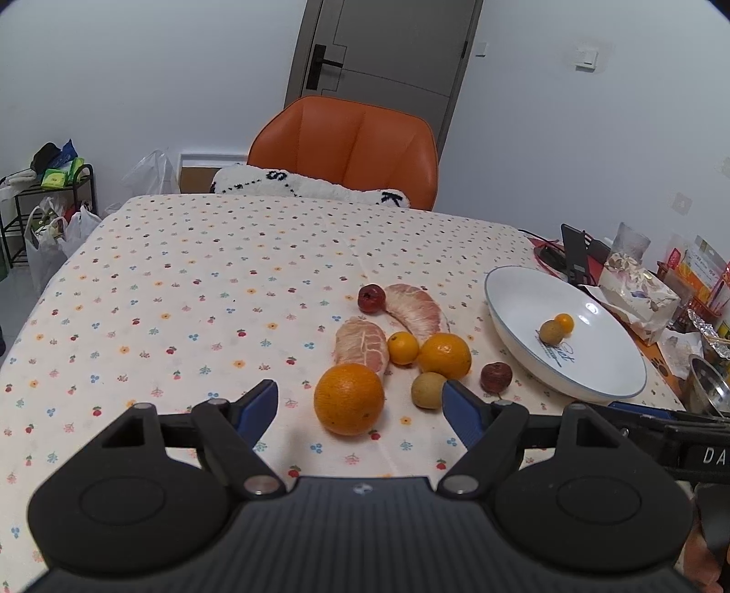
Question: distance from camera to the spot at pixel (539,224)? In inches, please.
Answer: 44.6

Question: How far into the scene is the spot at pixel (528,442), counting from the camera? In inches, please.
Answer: 3.5

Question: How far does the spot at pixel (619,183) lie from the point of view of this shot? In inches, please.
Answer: 30.5

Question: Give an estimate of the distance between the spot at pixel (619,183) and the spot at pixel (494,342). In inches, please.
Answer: 36.1

